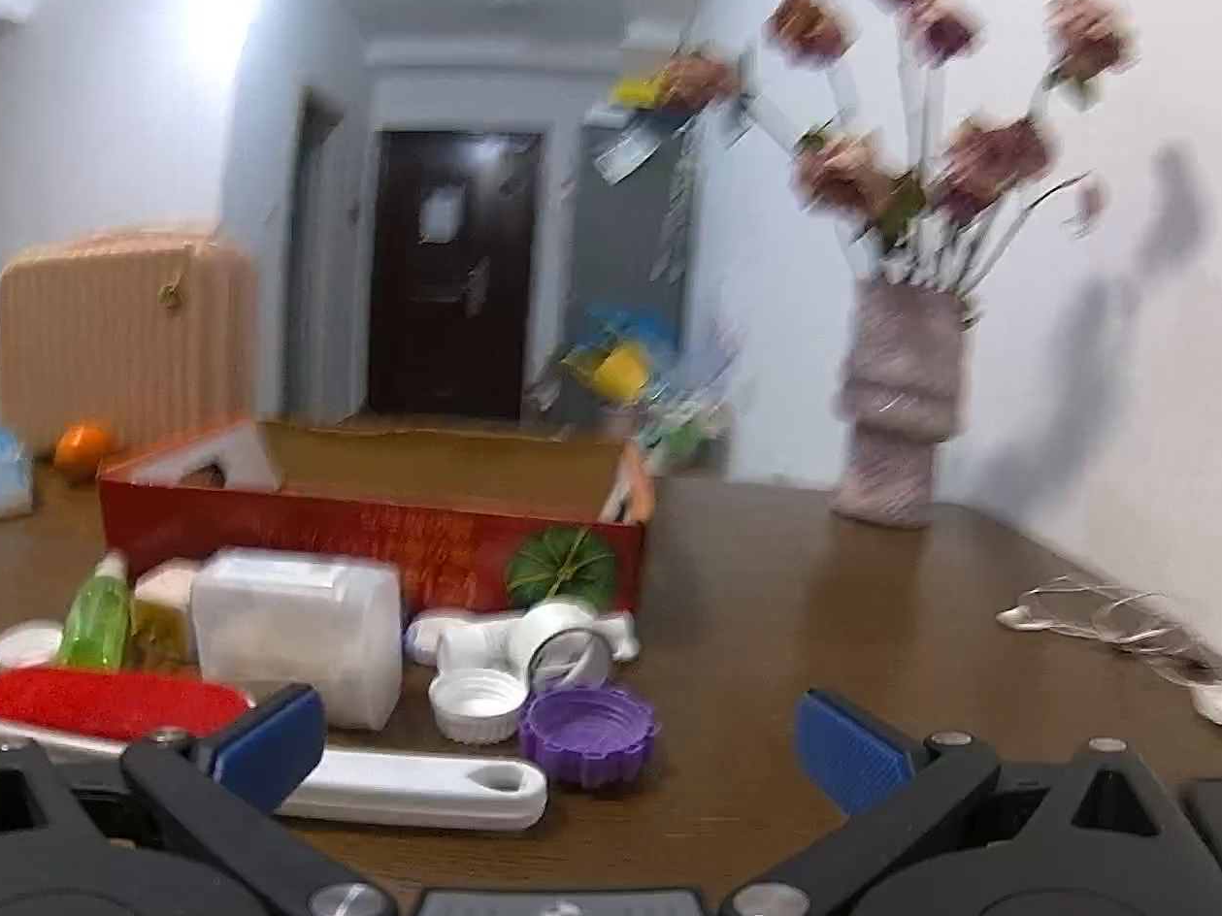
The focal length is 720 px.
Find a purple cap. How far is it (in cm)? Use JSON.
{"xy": [590, 738], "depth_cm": 26.6}
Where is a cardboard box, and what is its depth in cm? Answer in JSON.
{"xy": [488, 519], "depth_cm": 36.5}
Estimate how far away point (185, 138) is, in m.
2.417
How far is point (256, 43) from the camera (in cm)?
248.2
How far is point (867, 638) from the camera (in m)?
0.413
